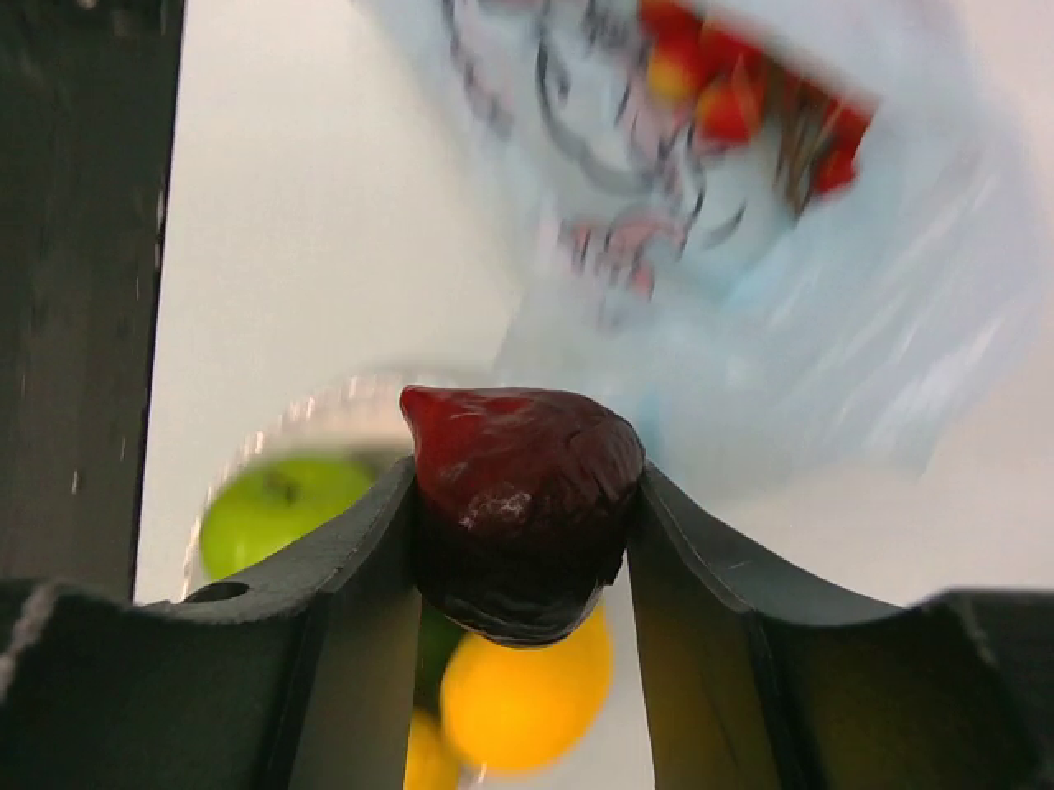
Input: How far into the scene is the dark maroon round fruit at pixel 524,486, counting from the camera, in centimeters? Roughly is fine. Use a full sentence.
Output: Relative to the camera, the dark maroon round fruit at pixel 524,486 sits at a depth of 11cm.
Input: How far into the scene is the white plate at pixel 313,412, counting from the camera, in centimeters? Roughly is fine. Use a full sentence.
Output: Relative to the camera, the white plate at pixel 313,412 sits at a depth of 32cm.
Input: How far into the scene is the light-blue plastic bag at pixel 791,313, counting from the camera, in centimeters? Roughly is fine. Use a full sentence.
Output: Relative to the camera, the light-blue plastic bag at pixel 791,313 sits at a depth of 38cm.
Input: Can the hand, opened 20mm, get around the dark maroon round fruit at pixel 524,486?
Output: no
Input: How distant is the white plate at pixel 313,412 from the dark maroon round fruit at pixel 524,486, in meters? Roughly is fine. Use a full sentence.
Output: As the crow flies, the dark maroon round fruit at pixel 524,486 to the white plate at pixel 313,412 is 0.24m.
